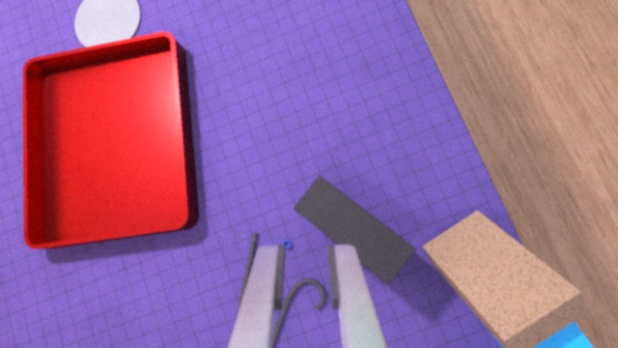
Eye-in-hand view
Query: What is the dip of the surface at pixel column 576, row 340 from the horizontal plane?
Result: 0 degrees.
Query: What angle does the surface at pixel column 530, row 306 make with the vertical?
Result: 38 degrees.
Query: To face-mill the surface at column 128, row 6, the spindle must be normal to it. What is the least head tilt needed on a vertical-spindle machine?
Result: 0 degrees.
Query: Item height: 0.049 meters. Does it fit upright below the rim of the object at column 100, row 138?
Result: No.
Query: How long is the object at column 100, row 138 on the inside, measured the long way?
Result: 0.233 meters.
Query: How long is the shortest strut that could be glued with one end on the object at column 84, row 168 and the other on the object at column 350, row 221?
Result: 0.128 meters.
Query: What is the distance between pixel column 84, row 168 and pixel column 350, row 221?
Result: 0.352 meters.
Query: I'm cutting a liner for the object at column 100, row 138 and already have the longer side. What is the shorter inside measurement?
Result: 0.196 meters.
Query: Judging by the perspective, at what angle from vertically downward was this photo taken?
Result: 12 degrees.
